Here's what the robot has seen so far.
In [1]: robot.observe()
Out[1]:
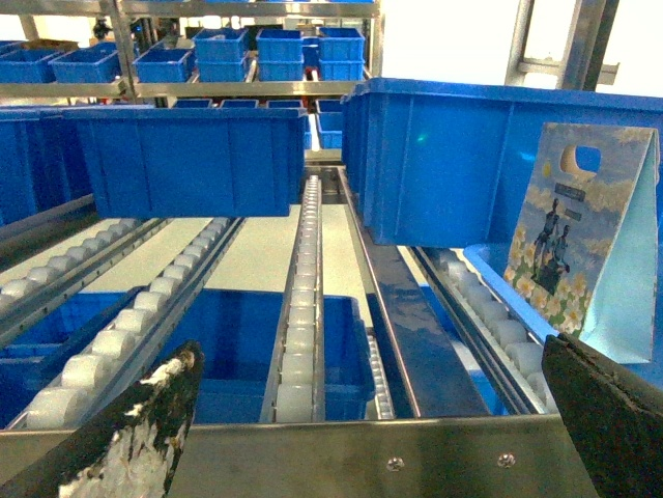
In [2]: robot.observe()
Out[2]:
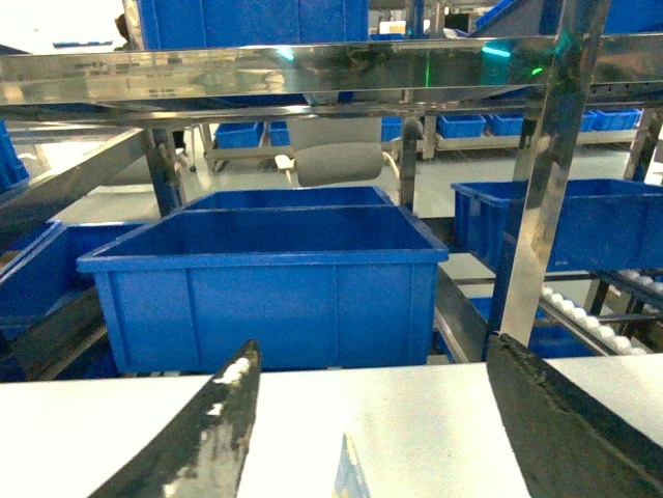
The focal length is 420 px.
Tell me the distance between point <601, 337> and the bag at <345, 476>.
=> About 56.4 centimeters apart.
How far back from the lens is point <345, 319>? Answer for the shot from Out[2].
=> It's roughly 55.1 centimeters from the lens.
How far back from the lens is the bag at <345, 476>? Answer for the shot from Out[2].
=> I'd say 24.3 centimeters.
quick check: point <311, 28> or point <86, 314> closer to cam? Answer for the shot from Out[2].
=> Point <311, 28>, I think.
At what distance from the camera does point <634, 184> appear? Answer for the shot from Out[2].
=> I'd estimate 103.8 centimeters.
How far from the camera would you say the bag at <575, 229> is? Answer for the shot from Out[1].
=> Maybe 29.0 centimeters.
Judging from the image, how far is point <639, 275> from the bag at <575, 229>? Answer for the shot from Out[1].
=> My estimate is 4.9 centimeters.
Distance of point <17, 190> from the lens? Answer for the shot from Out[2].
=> Maybe 65.5 centimeters.
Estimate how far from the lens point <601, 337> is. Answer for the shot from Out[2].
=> Roughly 64.2 centimeters from the viewpoint.
